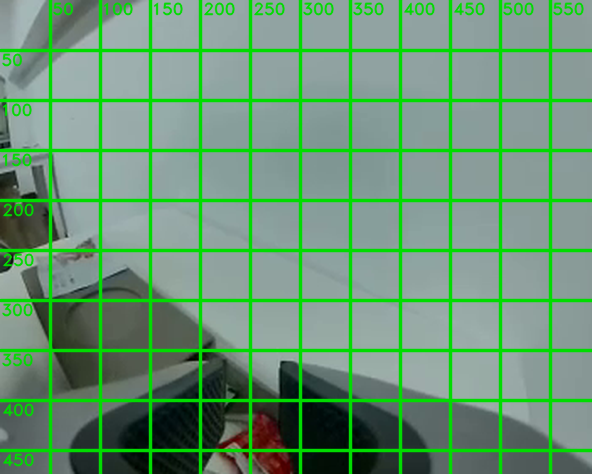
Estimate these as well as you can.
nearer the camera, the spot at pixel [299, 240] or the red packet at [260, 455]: the red packet at [260, 455]
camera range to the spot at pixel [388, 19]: 27.7 cm
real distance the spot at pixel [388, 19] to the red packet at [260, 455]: 50.2 cm
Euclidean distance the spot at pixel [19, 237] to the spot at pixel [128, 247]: 232.2 cm
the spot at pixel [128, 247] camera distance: 42.2 cm
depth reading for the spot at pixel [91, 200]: 97.1 cm
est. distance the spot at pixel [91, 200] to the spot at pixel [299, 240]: 110.9 cm
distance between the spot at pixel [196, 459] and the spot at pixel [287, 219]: 40.4 cm
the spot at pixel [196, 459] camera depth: 7.3 cm
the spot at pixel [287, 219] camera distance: 45.9 cm
